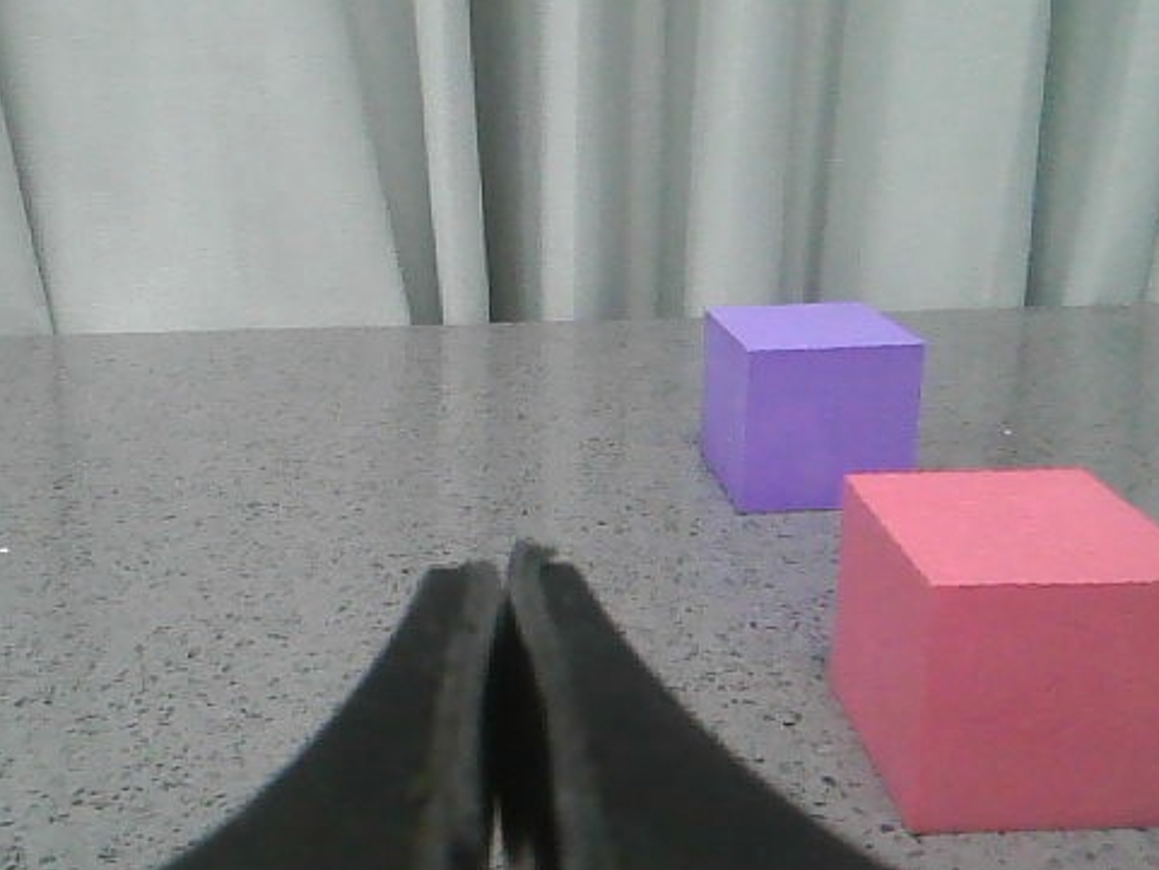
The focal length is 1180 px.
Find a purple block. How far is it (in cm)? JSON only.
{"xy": [810, 384], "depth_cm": 39.8}
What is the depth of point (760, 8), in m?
0.627
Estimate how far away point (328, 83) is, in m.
0.624
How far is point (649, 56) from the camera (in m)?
0.646
